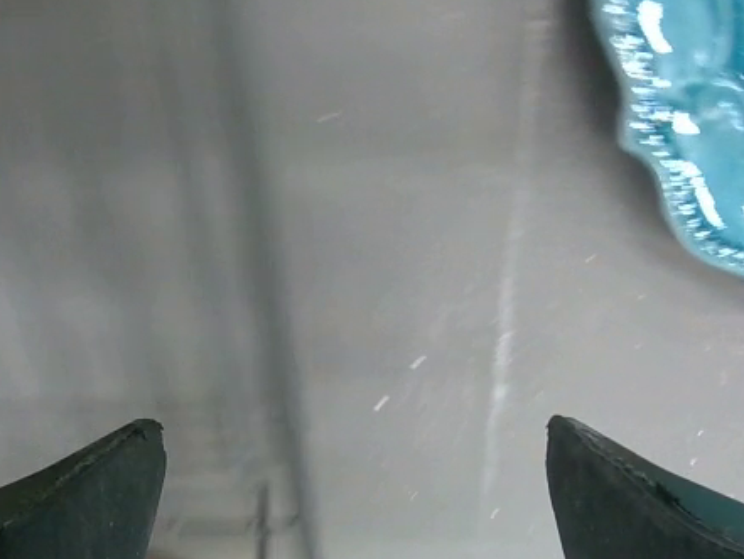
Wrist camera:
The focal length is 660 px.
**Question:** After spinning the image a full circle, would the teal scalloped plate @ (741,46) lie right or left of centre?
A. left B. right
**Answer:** B

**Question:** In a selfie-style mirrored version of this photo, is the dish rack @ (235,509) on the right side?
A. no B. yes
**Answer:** B

